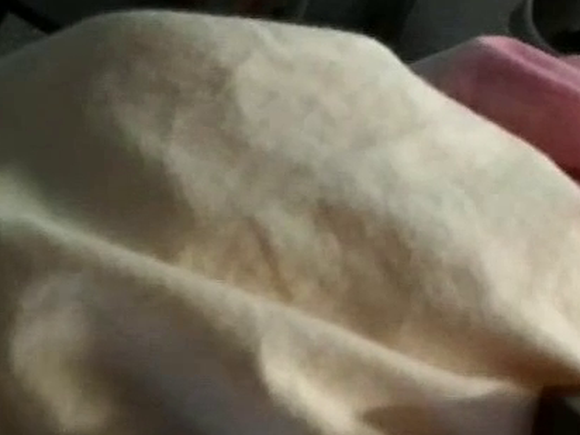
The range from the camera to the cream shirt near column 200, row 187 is seventeen centimetres.
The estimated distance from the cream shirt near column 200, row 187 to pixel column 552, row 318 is six centimetres.
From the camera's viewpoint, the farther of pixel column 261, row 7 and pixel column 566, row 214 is pixel column 261, row 7.
